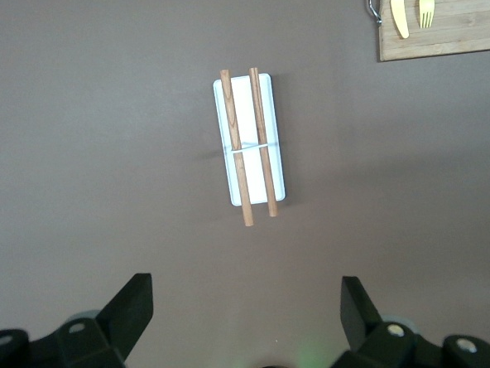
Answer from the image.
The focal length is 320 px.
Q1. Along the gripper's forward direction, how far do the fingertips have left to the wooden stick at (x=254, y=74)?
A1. 34.3 cm

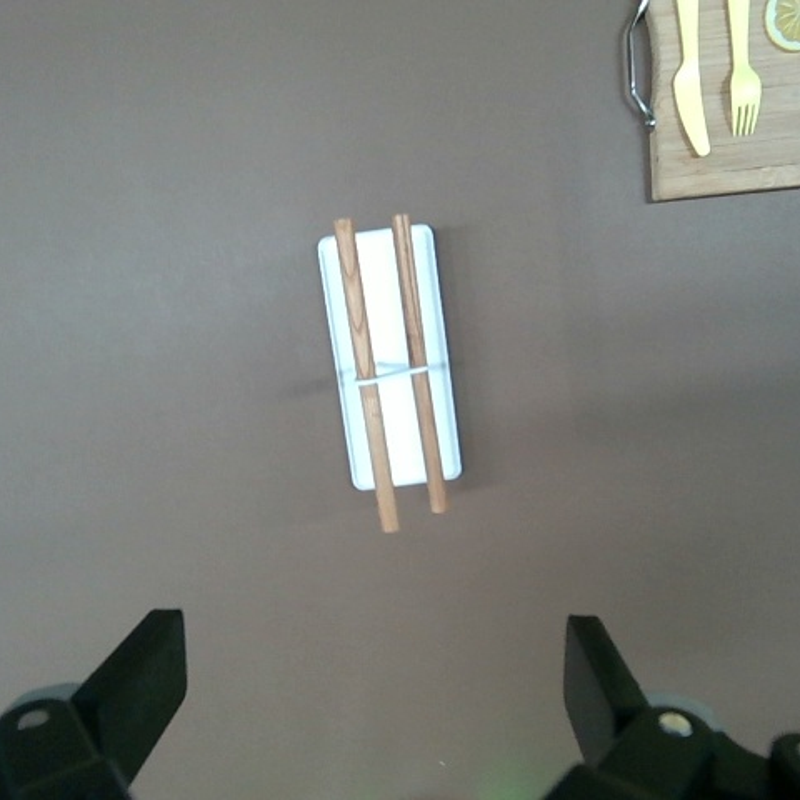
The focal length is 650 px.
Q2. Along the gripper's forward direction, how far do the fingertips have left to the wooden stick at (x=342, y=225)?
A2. 32.0 cm

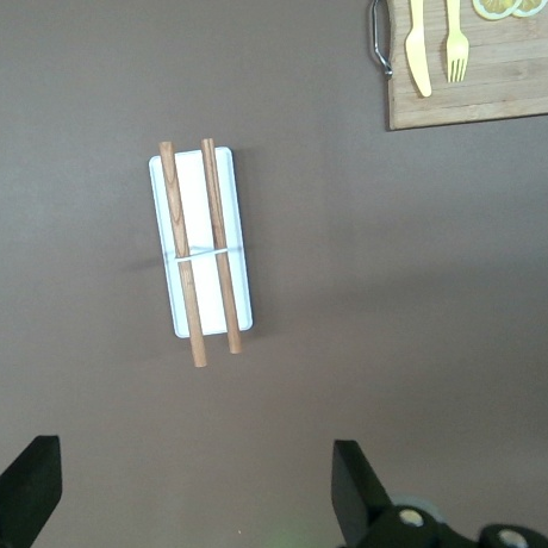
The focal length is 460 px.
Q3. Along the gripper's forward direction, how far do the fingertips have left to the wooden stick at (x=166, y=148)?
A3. 31.8 cm

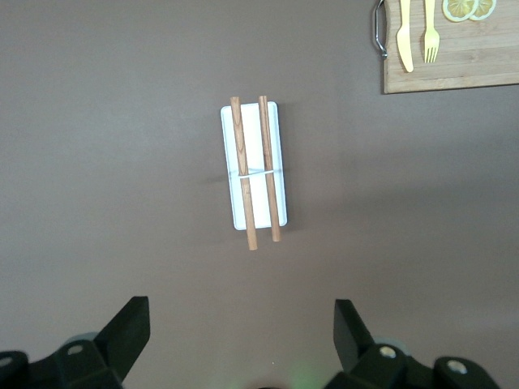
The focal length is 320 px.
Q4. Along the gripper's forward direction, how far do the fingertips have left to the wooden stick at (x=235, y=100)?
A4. 32.2 cm

